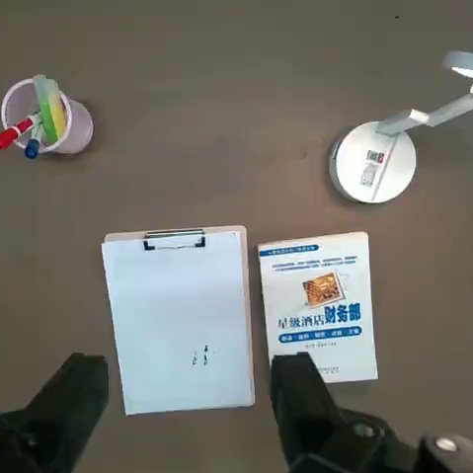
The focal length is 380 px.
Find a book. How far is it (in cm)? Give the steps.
Position in the image: (317, 276)
Endpoints: (266, 314), (371, 305)
Apparent size = sqrt((371 - 266)^2 + (314 - 305)^2) = 105 px
True size: about 16.7 cm
Depth = focal length * true size / apparent size = 380 * 16.7 / 105 = 60.4 cm
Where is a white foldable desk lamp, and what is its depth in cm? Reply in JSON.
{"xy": [372, 162], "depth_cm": 54.9}
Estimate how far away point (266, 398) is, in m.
0.644
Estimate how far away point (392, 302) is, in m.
0.618
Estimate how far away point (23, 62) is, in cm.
56.2
